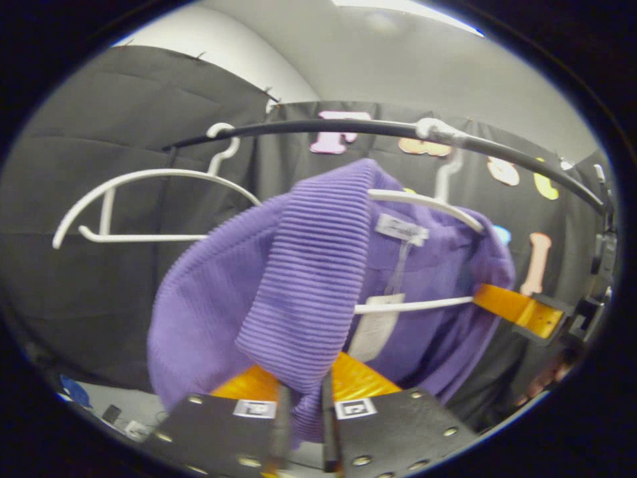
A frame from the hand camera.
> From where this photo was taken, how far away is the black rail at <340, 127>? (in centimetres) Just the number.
18.9
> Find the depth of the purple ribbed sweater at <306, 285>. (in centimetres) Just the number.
9.0
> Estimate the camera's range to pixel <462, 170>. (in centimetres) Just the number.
70.3
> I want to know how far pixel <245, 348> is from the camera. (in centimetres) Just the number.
8.5
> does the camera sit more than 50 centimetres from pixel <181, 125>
Yes
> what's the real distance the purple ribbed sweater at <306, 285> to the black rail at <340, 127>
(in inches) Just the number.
7.2
